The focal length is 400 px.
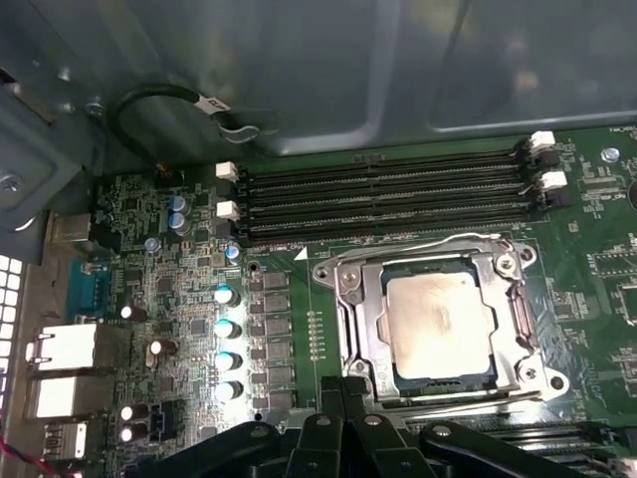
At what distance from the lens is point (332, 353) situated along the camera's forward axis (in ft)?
0.570

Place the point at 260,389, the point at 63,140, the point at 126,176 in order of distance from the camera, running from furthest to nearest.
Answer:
1. the point at 126,176
2. the point at 260,389
3. the point at 63,140

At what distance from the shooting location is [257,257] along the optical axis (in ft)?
0.619

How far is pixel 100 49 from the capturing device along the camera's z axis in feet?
0.433

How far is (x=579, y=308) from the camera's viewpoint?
0.567ft

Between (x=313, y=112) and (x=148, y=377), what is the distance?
141 millimetres

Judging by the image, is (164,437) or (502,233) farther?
(502,233)

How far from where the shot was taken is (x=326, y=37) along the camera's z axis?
13.8 cm

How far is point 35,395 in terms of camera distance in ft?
0.488

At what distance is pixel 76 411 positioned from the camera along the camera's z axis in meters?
0.149

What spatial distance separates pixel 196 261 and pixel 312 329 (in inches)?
2.54

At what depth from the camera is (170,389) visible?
173 millimetres

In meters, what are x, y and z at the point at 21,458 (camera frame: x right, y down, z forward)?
(-0.104, 0.076, 0.138)

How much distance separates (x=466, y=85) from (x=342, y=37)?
6.0 centimetres

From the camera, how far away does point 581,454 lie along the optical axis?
154 millimetres

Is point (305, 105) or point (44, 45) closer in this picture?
point (44, 45)

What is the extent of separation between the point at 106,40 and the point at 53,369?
123mm

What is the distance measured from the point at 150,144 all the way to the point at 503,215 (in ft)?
0.552

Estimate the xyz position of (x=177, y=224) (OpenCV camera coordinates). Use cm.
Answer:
(-6.6, -0.9, 18.8)

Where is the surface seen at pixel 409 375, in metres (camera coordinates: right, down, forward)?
(0.038, 0.054, 0.162)

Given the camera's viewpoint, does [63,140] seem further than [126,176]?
No

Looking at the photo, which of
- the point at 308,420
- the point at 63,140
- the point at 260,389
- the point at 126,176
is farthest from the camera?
the point at 126,176

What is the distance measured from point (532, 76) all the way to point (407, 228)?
8.2cm
